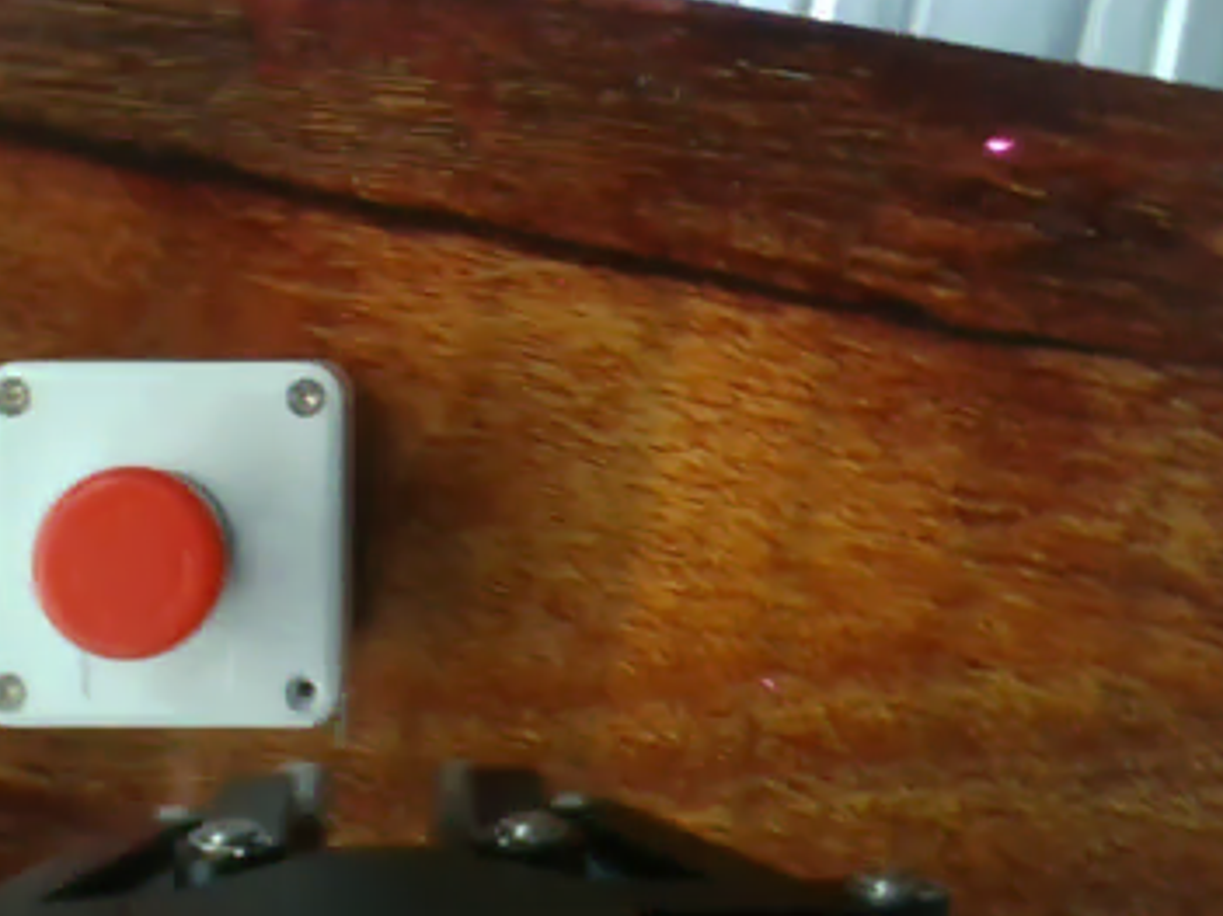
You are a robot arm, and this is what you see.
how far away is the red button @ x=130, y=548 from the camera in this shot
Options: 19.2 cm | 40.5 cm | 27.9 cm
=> 27.9 cm
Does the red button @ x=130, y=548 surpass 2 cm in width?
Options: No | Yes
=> Yes
